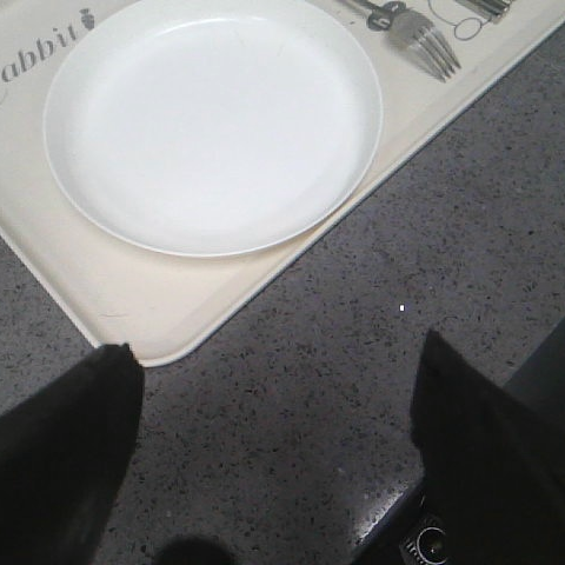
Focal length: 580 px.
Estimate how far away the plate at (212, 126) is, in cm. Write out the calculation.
True size ≈ 18.3 cm
Edges: (44, 128), (380, 128)
Size in the image = 380 − 44 = 336 px
Distance = focal length × true size / size in the image = 580 × 18.3 / 336 = 31.6 cm
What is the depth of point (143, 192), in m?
0.316
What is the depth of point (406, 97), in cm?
34.2
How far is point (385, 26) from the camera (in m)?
0.367
